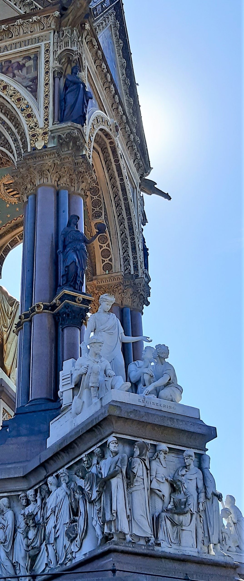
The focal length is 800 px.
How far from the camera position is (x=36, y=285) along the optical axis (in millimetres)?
13508

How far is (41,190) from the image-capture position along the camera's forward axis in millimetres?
14359

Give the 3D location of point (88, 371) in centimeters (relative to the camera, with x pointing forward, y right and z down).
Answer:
(1021, -43, 104)

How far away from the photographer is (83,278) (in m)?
13.5

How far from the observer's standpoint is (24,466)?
11.0 m

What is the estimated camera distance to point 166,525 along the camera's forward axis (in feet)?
29.9

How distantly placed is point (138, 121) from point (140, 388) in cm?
1269

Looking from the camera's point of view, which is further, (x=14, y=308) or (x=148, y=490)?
(x=14, y=308)

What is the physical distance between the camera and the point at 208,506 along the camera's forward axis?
31.5 feet

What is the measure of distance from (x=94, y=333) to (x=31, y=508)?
2.49 metres

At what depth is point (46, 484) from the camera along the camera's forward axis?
34.2 feet

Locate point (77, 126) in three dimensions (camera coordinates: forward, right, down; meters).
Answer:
(14.62, -0.82, -3.00)

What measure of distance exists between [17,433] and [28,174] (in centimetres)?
504

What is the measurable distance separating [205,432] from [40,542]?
8.32 ft

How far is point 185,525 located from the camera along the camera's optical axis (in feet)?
30.5

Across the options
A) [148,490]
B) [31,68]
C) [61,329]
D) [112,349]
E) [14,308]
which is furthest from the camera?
[14,308]

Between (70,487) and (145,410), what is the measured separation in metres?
1.33

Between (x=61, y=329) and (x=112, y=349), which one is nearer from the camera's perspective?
(x=112, y=349)

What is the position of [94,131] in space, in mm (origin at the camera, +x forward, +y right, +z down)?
(16562, -566, -3300)

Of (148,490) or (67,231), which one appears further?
(67,231)

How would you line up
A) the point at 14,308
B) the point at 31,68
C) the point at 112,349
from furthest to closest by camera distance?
1. the point at 14,308
2. the point at 31,68
3. the point at 112,349

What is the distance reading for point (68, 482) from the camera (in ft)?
32.2

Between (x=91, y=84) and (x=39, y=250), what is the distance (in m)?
5.12
